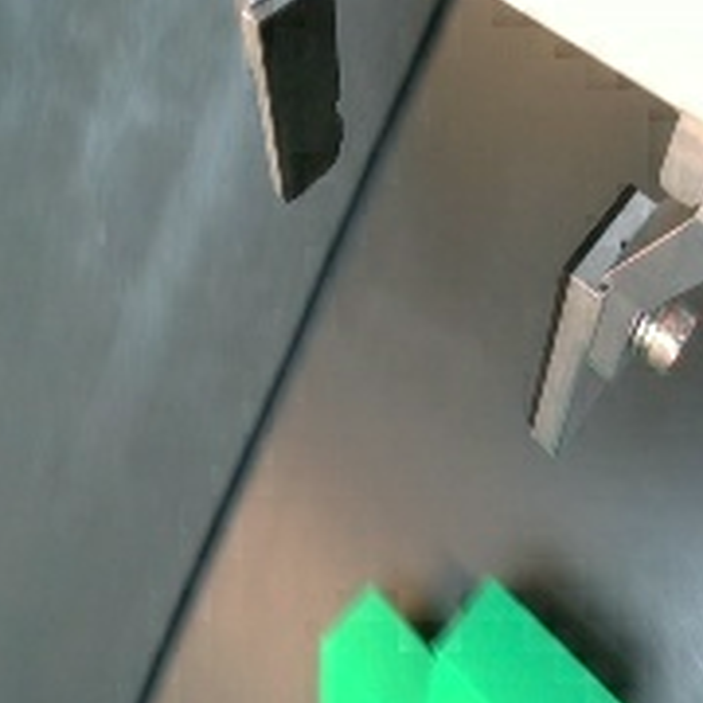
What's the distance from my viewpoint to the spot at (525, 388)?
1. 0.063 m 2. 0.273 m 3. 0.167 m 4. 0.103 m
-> 2.
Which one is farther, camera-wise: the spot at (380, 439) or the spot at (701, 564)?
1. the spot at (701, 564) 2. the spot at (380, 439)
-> 2.
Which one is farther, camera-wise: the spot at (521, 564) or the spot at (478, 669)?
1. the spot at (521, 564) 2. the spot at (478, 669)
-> 1.
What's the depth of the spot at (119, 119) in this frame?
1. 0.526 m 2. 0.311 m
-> 2.
